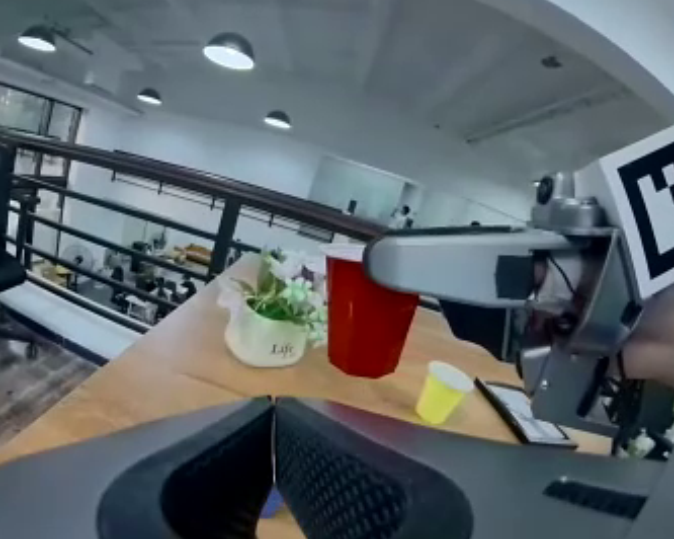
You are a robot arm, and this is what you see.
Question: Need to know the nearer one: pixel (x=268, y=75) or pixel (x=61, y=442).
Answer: pixel (x=61, y=442)

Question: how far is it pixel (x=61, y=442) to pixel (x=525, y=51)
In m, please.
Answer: 4.92

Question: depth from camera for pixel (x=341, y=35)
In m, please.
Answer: 3.84

